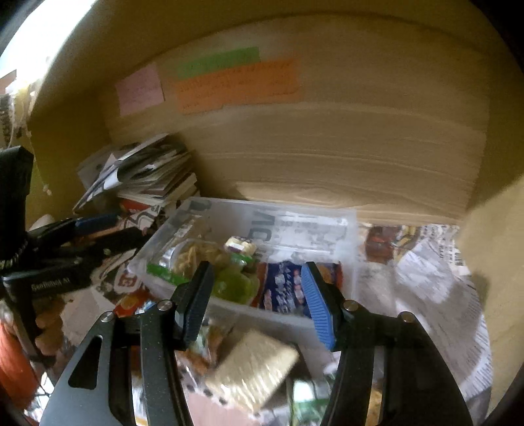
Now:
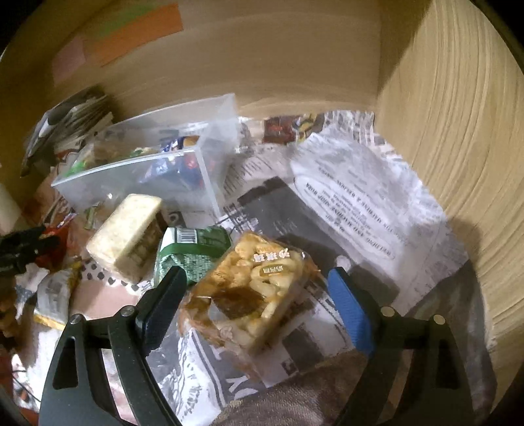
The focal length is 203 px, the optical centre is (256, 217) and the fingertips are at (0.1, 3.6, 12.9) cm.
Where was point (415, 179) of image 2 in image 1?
[479, 311]
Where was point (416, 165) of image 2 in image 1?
[484, 298]
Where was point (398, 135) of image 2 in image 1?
[478, 259]
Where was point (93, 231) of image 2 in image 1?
[209, 362]
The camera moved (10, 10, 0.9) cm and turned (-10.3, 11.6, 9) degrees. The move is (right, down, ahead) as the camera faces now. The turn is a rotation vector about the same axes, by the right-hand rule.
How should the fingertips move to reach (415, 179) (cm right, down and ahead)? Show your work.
Same point in image 1: (479, 311)
Lens distortion: too large to triangulate
Depth ≈ 18.5 cm
Right of the camera ≈ 19.1 cm
Down from the camera ≈ -4.5 cm
Offset = (right, down, depth) - fingertips = (19.1, -4.5, 18.5) - (0.1, 3.6, 12.9) = (19.0, -8.1, 5.6) cm
Would the fingertips close on that exact spot? no
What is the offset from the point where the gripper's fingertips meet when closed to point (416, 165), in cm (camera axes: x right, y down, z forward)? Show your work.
Same point in image 1: (484, 298)
Lens distortion: too large to triangulate
Depth ≈ 18.4 cm
Right of the camera ≈ 19.5 cm
Down from the camera ≈ -6.3 cm
Offset = (right, down, depth) - fingertips = (19.5, -6.3, 18.4) - (0.1, 3.6, 12.9) = (19.4, -9.9, 5.5) cm
Would the fingertips close on that exact spot? no
